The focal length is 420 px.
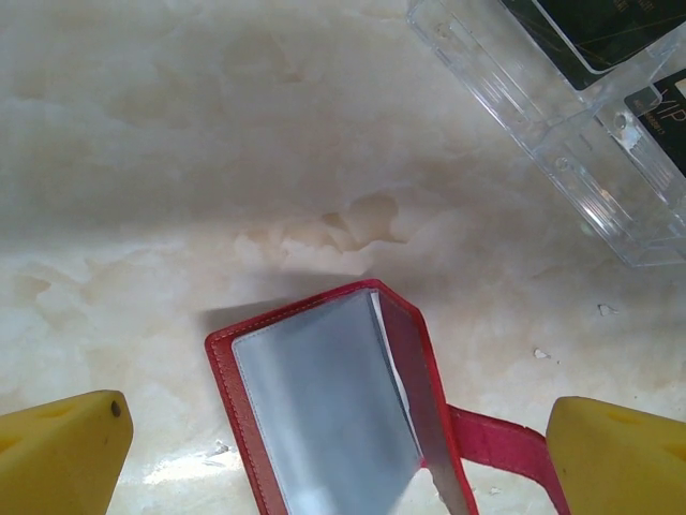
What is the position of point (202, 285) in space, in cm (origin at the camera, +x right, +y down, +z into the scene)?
(-6.1, 1.1, 19.3)

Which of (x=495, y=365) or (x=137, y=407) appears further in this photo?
(x=495, y=365)

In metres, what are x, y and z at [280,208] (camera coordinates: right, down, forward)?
(-0.026, -0.025, 0.201)

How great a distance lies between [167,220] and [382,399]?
0.131m

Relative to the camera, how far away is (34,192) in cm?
17.5

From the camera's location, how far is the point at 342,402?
0.199 metres

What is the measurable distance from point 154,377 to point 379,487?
12.1 cm

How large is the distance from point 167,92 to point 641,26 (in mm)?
210

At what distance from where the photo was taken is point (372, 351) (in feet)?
0.671

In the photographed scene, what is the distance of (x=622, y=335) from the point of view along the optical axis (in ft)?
0.838

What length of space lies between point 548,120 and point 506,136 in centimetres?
2.9

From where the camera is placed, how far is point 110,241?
0.599ft

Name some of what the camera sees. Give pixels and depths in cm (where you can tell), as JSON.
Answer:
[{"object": "card holder", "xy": [321, 413], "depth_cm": 19.5}, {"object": "clear plastic tiered rack", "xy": [557, 129]}]

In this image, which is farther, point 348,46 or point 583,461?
point 348,46

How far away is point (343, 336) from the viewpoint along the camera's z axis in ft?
0.658

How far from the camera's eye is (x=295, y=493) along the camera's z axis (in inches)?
7.65

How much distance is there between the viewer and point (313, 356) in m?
0.195

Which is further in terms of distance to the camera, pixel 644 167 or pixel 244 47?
pixel 644 167
